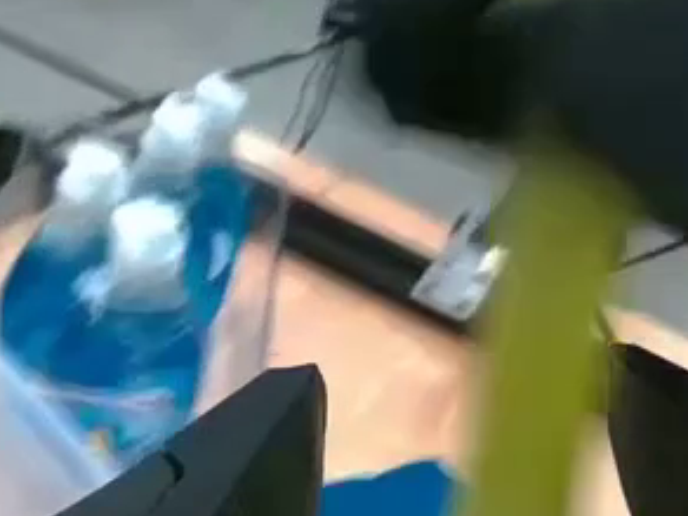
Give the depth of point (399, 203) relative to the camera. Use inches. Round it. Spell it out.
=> Thirty inches.
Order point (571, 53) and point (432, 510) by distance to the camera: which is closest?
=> Point (571, 53).
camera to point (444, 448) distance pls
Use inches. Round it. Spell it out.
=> Nineteen inches.
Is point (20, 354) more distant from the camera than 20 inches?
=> No.
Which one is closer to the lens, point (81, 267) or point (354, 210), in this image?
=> Point (81, 267).
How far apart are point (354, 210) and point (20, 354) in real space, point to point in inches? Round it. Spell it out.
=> Sixteen inches.
